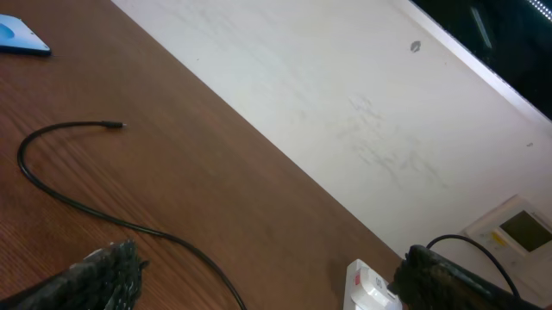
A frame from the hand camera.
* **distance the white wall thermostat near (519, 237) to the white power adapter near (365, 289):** 415 mm
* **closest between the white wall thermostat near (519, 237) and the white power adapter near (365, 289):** The white power adapter
